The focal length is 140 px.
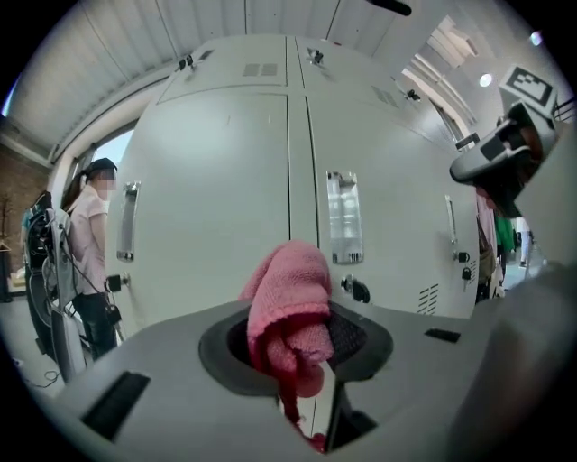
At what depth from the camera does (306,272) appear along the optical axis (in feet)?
0.304

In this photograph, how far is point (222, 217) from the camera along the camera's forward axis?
133 millimetres

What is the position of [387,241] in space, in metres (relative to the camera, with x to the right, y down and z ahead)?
(0.127, 0.016, 0.155)

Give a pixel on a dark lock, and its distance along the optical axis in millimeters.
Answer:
(356, 290), 137 millimeters

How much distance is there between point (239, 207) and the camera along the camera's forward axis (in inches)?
5.39

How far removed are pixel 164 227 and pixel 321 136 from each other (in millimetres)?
225

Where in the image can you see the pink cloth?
(289, 303)

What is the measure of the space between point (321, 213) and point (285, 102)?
0.585 feet

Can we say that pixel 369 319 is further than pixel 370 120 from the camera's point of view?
No

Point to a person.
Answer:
[91,243]

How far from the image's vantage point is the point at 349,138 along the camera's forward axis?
0.544ft

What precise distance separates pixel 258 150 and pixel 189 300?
0.615 ft

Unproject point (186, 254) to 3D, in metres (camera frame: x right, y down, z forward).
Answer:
(-0.111, 0.027, 0.124)

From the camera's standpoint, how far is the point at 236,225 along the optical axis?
135 millimetres

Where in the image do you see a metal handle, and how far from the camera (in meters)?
(343,217), 0.150 meters

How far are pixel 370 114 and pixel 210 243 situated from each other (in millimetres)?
323

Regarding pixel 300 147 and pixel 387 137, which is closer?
pixel 300 147

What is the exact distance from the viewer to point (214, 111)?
0.146 m

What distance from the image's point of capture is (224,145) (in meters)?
0.142

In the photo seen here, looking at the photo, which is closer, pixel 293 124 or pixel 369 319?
pixel 369 319

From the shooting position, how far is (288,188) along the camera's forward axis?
14.6 cm
